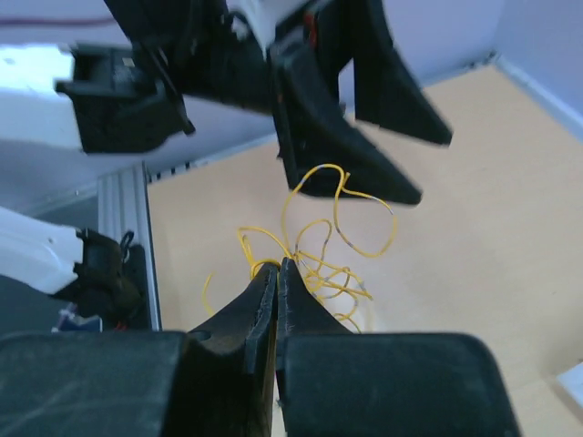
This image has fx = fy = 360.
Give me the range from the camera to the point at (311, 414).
About 2.9cm
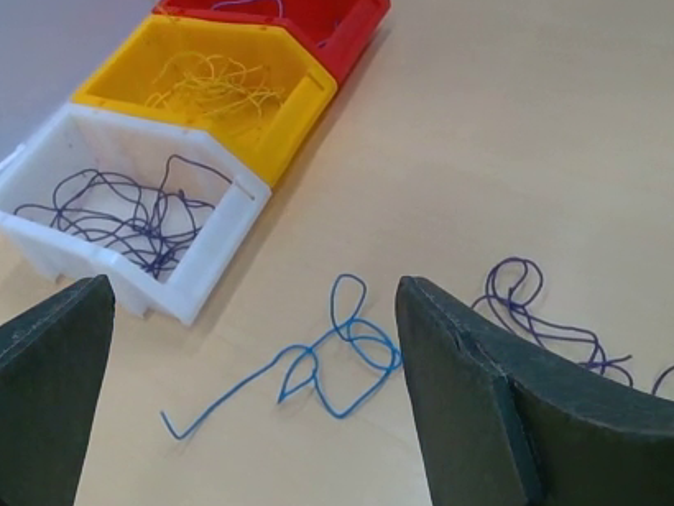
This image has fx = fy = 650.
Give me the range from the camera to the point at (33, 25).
About 56.4cm
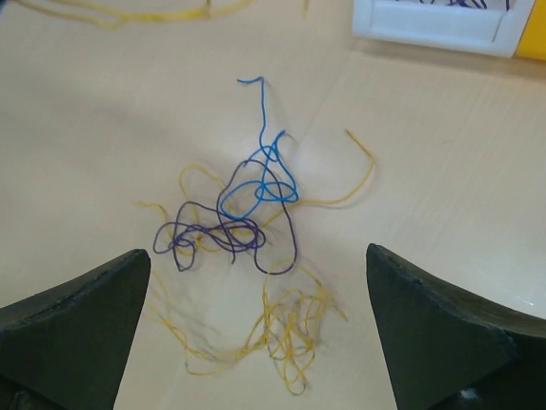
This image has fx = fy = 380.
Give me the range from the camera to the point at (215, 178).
About 36.2cm
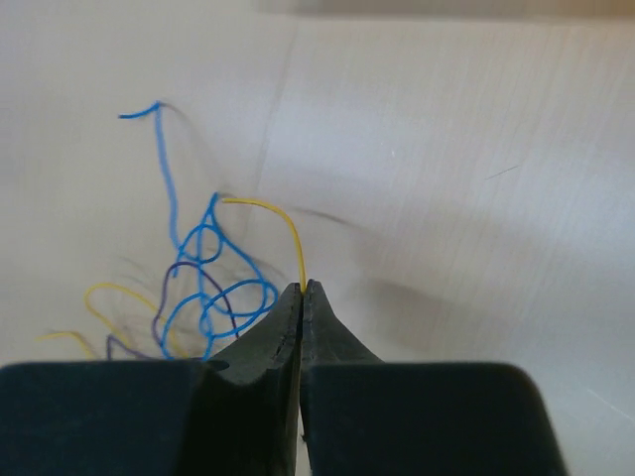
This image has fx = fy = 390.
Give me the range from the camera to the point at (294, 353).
About 8.4cm
